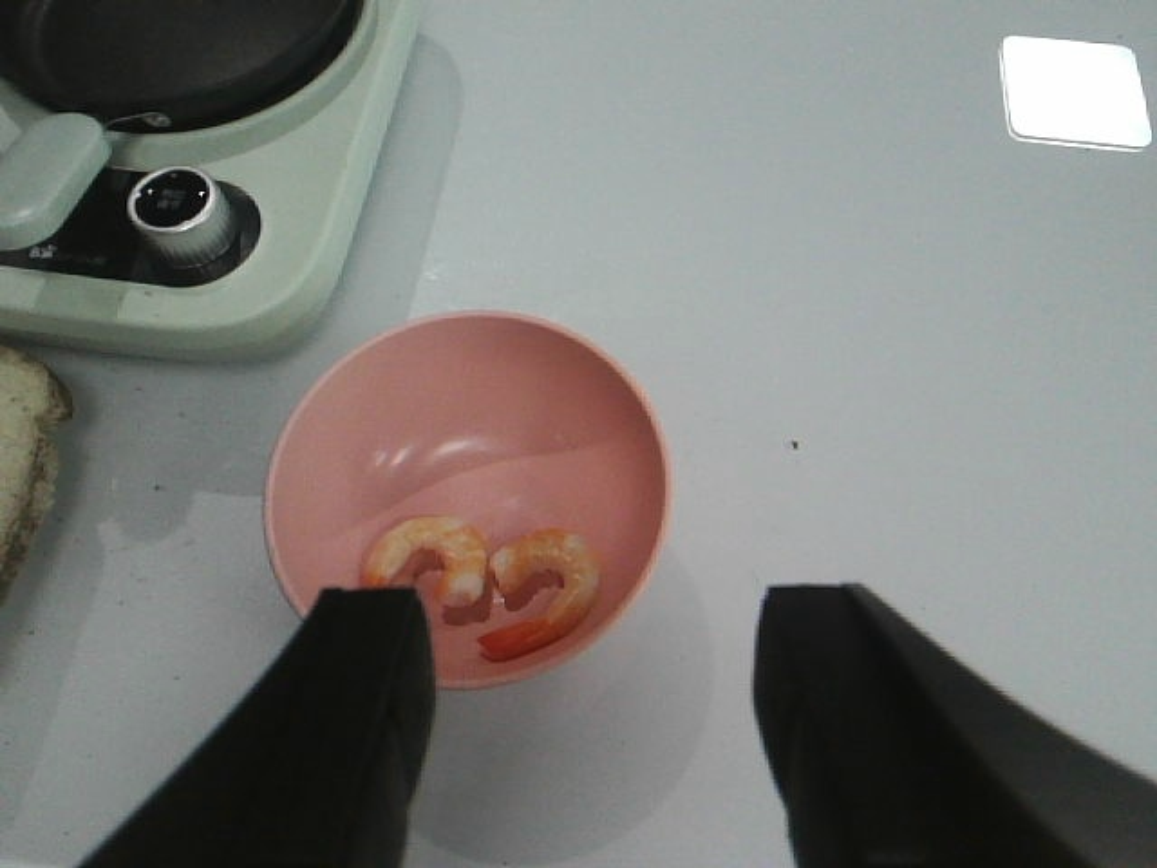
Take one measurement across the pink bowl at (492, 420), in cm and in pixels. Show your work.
Real size ~ 13.3 cm
Edge pixels: (301, 403), (644, 581)
Size in the image = sqrt((644 - 301)**2 + (581 - 403)**2) = 386 px
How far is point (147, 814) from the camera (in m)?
0.075
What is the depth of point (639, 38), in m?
0.478
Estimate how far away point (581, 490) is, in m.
0.342
